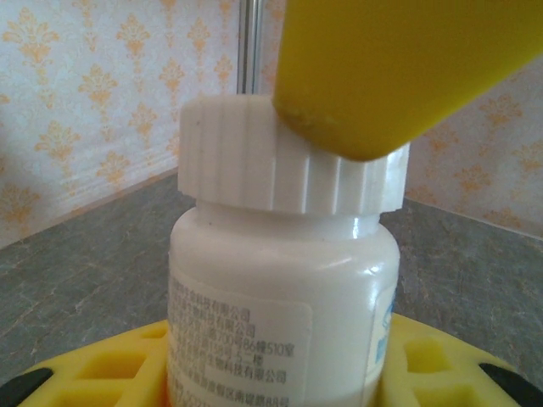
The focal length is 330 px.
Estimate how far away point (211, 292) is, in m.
0.052
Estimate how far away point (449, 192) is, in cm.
62.6
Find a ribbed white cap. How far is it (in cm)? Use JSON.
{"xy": [242, 160], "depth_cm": 4.9}
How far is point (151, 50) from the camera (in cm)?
51.7
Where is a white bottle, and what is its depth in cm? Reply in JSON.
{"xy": [283, 258], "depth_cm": 4.9}
